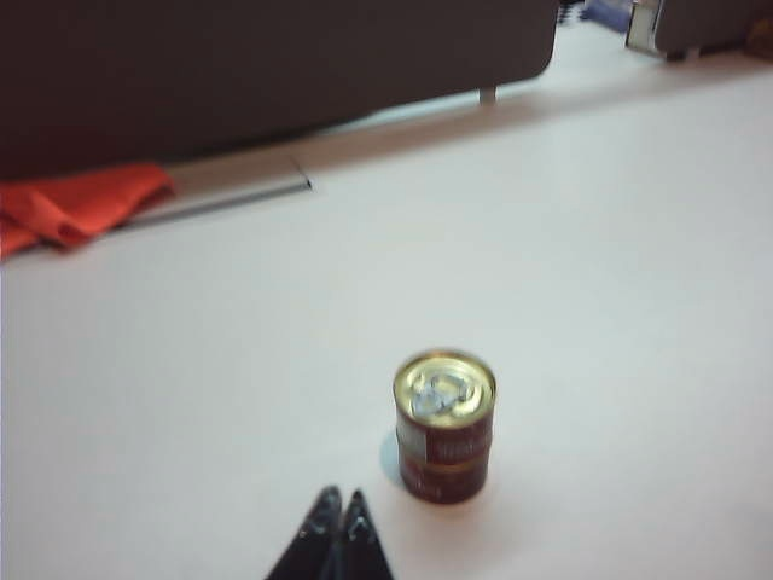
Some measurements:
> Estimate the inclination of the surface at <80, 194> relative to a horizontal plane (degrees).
3 degrees
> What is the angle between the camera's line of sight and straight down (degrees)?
52 degrees
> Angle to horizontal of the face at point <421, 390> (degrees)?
1 degree
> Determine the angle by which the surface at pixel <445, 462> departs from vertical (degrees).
1 degree
